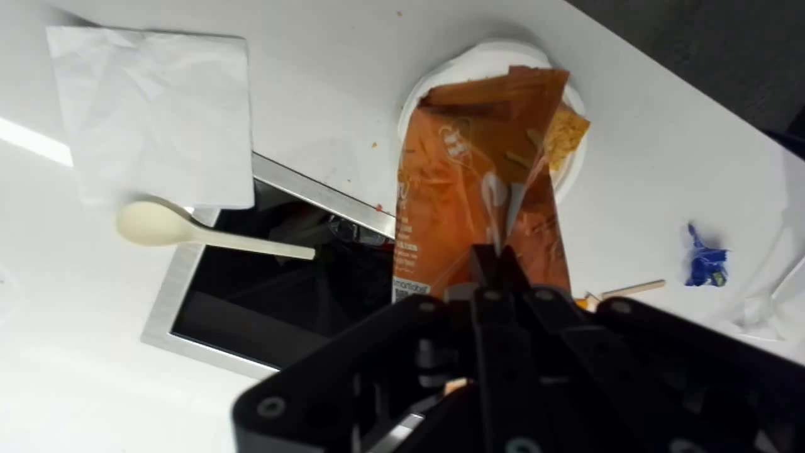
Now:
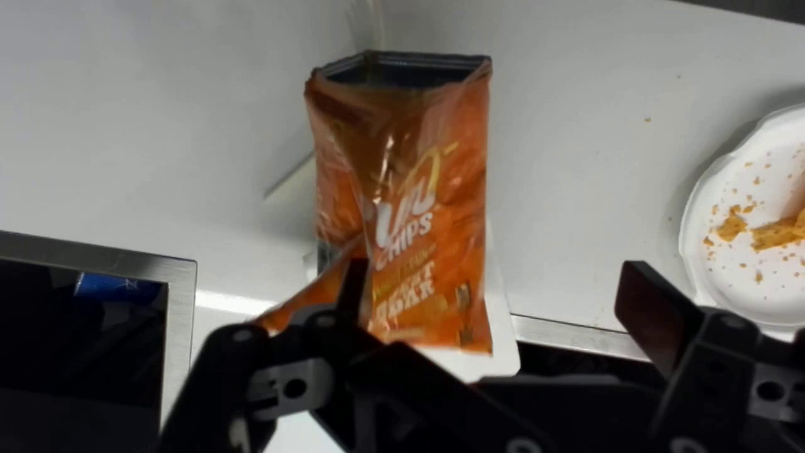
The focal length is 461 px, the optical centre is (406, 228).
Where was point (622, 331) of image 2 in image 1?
[346, 193]
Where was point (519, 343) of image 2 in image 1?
[254, 178]
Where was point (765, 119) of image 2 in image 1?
[482, 40]
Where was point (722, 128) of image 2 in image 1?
[454, 42]
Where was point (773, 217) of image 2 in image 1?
hidden
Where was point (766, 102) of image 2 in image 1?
[491, 32]
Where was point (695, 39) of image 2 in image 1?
out of view
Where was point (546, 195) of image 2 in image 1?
[302, 52]
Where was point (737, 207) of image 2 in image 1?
hidden
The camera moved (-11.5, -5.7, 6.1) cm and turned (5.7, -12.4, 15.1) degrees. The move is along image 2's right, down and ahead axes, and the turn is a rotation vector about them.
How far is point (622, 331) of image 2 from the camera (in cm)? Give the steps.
Same point in image 1: (346, 193)
Lens distortion: small
Corrected for the turn = (346, 193) rotated by (-5.7, 12.4, -15.1) degrees = (444, 242)
Parallax in x = 444 - 622 = -178 px
Pixels from centre = 444 - 406 = 38 px
Depth = (focal length * move right - pixels from centre * move ahead) / parallax = (461 * (-11.5) - 38 * 6.1) / (-178) = (-5301.5 - 231.8) / (-178) = -5533.3 / (-178) = 31.1 cm
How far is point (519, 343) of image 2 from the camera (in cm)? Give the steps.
Same point in image 1: (254, 178)
Lens distortion: small
Corrected for the turn = (254, 178) rotated by (-5.7, 12.4, -15.1) degrees = (357, 251)
Parallax in x = 357 - 519 = -162 px
Pixels from centre = 357 - 406 = -49 px
Depth = (focal length * move right - pixels from centre * move ahead) / parallax = (461 * (-11.5) - (-49) * 6.1) / (-162) = (-5301.5 - (-298.9)) / (-162) = -5002.6 / (-162) = 30.9 cm
